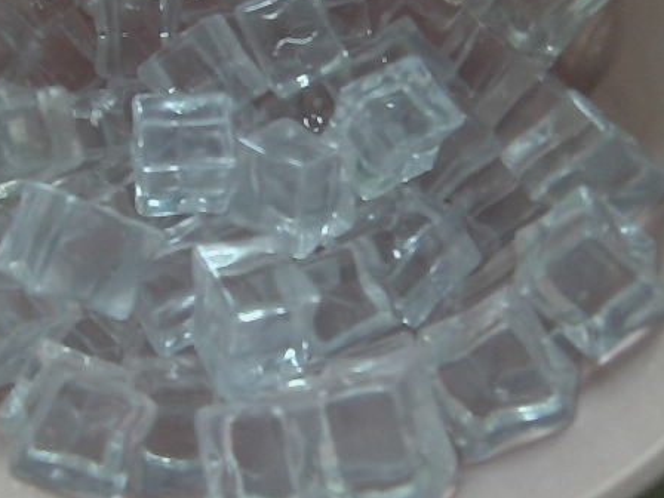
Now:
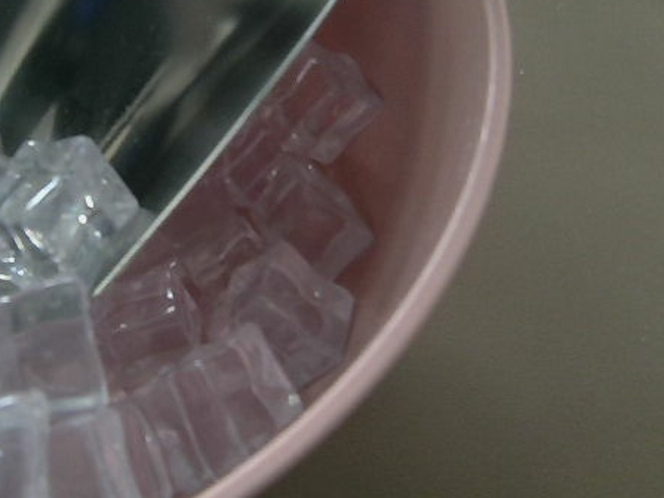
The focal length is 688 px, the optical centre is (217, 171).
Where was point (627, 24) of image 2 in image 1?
out of view
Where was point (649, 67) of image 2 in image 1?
out of view
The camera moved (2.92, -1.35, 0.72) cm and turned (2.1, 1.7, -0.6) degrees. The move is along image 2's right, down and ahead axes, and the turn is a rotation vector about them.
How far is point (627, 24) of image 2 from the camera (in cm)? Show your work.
Same point in image 1: out of view, so can't triangulate
Estimated depth ≈ 26.8 cm
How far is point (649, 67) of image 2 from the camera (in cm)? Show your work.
Same point in image 1: out of view, so can't triangulate
Estimated depth ≈ 25.7 cm
